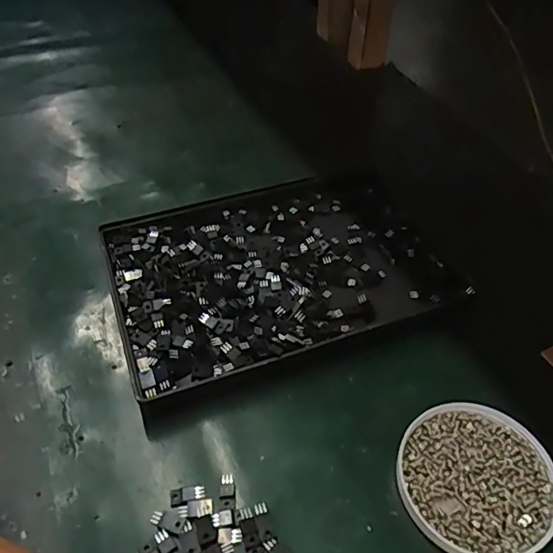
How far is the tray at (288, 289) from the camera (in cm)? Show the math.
Endpoints: (132, 390), (472, 286)
Physical size ≈ 31.3 cm
Size in pixels = √((472 - 132)² + (390 - 286)²) = 356 px
Focal length ≈ 520 px
Depth = focal length × physical size / size in pixels = 520 × 31.3 / 356 = 45.7 cm
